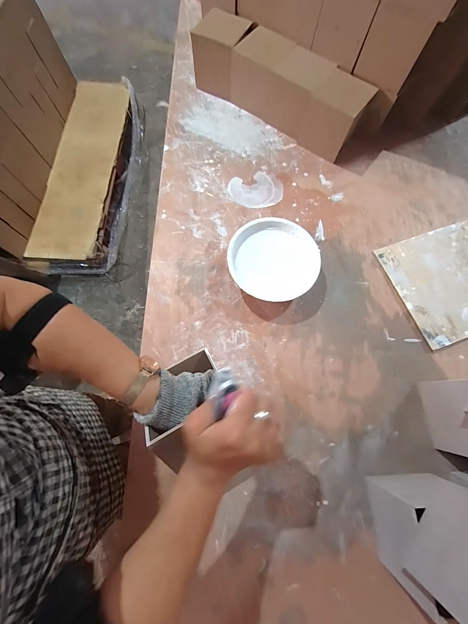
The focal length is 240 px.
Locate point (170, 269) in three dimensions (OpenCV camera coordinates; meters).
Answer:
(-0.133, -0.087, 0.508)

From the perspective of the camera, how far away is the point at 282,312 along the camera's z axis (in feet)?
1.605

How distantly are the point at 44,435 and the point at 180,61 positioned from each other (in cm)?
95.3

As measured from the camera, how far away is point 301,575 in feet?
1.218

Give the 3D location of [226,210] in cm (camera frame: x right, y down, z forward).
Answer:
(-1.8, -23.0, 55.6)

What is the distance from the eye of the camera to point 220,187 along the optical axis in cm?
56.9

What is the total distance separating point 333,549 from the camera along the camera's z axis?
1.250 feet

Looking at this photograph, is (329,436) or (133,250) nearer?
(329,436)

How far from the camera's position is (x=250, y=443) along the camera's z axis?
0.227 metres

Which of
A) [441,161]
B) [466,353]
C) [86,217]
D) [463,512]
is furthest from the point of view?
[86,217]

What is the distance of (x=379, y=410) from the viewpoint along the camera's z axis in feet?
1.463

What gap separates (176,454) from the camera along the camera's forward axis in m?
0.294

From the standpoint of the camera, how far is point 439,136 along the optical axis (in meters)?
0.632

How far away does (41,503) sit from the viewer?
0.288 meters

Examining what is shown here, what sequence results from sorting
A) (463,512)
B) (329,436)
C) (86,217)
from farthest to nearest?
(86,217)
(329,436)
(463,512)

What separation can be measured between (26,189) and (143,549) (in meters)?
1.563

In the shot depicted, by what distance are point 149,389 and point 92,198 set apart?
1.383m

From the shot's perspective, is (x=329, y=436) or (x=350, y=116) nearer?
(x=329, y=436)

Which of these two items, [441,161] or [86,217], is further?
[86,217]

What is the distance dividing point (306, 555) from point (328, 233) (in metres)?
0.583

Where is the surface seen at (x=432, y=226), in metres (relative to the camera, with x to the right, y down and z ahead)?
(0.450, -0.194, 0.555)

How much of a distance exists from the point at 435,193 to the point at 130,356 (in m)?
0.746

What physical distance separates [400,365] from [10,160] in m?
1.683
